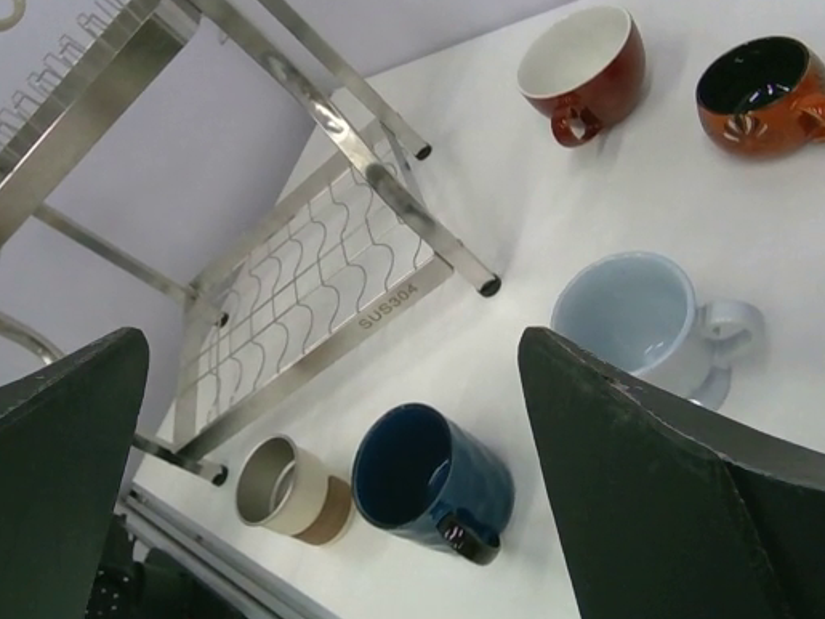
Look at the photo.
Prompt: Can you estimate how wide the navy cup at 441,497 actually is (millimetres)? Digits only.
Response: 80

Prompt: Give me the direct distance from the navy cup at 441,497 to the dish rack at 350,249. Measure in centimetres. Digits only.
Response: 34.7

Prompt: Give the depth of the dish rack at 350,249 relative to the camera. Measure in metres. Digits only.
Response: 0.700

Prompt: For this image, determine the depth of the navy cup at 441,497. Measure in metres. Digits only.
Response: 0.397

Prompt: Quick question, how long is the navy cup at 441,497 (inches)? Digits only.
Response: 4.6

